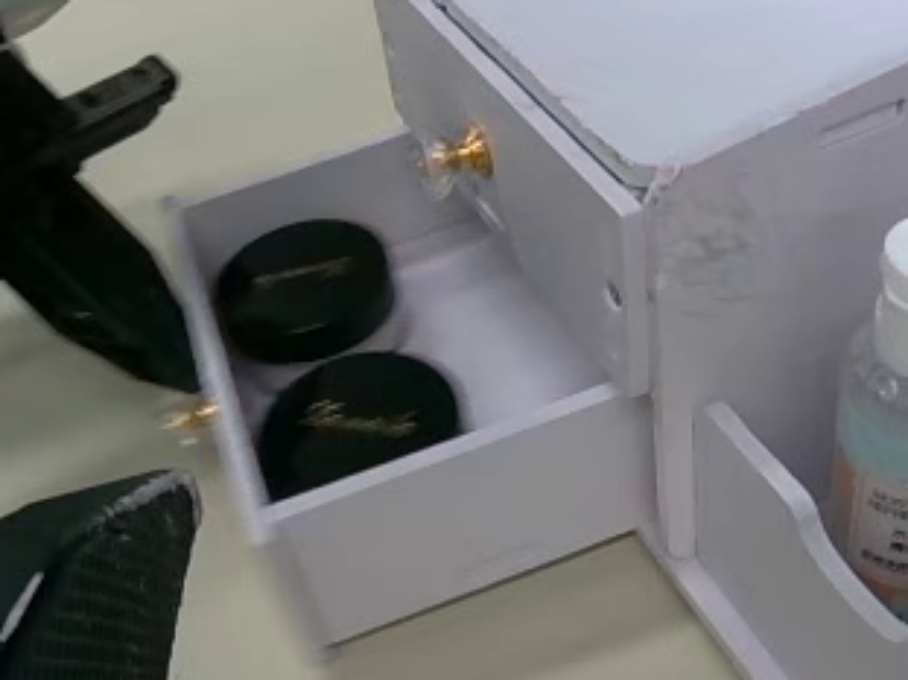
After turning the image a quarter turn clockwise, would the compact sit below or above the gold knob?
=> above
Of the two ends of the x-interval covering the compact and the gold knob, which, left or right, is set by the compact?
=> left
